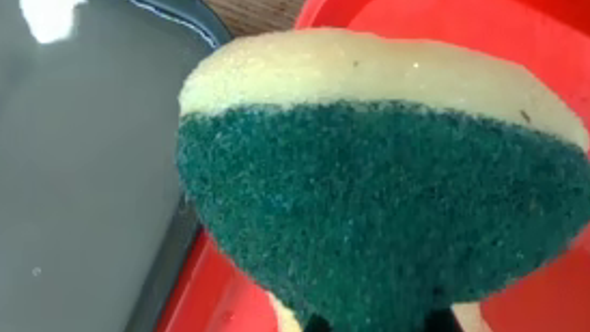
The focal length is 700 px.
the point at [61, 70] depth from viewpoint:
21 centimeters
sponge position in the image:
[386, 184]
